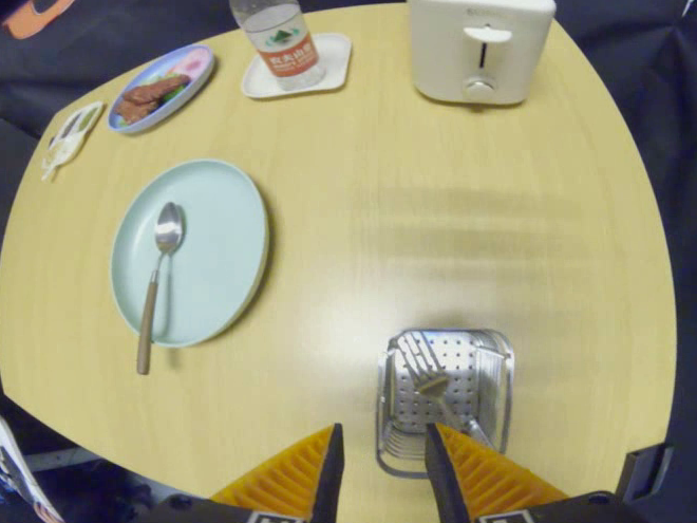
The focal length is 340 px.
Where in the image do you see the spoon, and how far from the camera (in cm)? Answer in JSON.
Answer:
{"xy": [158, 278], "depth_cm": 31.4}

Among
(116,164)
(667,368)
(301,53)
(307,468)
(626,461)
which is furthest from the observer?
(116,164)

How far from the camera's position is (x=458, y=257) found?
286 mm

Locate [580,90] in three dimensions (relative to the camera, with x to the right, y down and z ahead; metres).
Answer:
(0.283, -0.262, 0.303)

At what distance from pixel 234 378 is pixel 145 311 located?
118mm

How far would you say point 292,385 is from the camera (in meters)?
0.282

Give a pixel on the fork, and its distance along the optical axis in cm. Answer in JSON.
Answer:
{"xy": [432, 378], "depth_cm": 24.8}

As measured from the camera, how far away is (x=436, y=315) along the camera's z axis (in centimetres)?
27.5

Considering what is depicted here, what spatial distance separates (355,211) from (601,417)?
1.068 ft

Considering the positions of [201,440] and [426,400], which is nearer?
[426,400]

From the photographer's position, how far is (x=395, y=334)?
27.7cm

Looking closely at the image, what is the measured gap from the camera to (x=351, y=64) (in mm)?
371

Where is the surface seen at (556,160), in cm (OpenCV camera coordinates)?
(21.1, -12.7, 29.2)

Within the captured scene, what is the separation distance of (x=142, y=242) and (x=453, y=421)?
15.35 inches

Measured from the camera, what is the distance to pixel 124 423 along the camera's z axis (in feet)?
1.002

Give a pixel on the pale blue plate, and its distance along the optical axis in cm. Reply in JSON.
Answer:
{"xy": [220, 256], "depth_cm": 32.6}

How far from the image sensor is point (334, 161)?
0.337m

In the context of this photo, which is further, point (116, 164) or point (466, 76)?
point (116, 164)

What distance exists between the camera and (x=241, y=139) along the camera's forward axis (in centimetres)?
36.9

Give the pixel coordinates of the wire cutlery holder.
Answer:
(489, 393)

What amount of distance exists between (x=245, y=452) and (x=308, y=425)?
82 mm

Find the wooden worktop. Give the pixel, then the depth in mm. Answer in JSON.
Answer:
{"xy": [357, 245], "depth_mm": 307}
